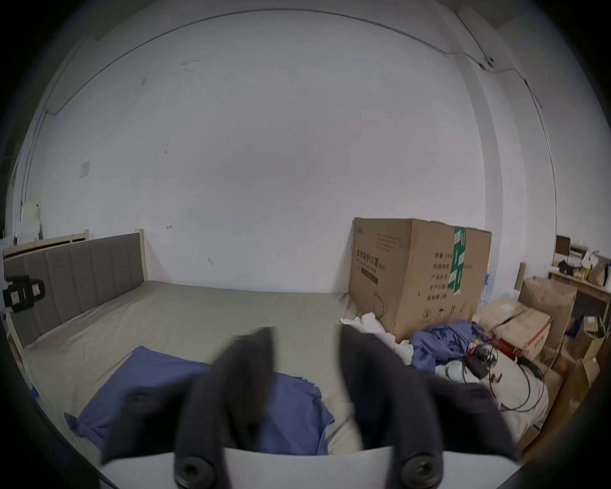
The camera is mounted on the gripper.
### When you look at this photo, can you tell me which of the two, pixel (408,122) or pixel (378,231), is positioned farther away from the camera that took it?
pixel (408,122)

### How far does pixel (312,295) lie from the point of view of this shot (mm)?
1125 mm

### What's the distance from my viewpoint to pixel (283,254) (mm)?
1154 mm

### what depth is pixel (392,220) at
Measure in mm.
692 mm

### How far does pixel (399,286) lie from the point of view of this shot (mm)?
616 mm

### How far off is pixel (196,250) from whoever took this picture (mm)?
1107 mm

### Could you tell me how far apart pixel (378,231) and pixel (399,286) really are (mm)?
287 mm

